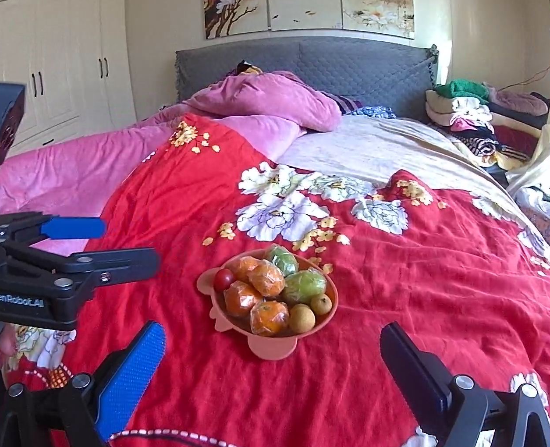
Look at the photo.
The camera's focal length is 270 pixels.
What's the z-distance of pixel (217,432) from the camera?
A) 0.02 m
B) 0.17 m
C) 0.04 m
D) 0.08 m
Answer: B
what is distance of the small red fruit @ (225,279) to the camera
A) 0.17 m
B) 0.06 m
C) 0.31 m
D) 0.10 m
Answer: C
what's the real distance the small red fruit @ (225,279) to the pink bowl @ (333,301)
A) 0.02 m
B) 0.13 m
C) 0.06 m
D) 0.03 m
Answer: B
